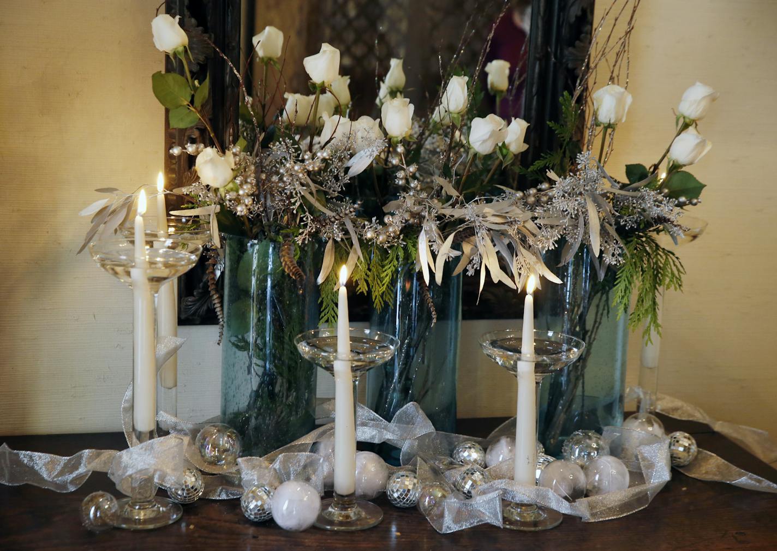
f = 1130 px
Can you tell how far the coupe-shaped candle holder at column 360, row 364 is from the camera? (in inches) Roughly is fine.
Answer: 51 in
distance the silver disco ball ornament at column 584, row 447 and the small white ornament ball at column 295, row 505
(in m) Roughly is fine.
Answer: 0.43 m
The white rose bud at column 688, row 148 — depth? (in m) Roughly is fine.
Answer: 1.49 m
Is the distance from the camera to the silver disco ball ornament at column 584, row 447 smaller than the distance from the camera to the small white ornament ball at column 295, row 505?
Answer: no
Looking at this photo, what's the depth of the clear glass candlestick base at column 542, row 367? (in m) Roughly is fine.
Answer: 1.37 m
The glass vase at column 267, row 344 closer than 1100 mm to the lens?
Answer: no
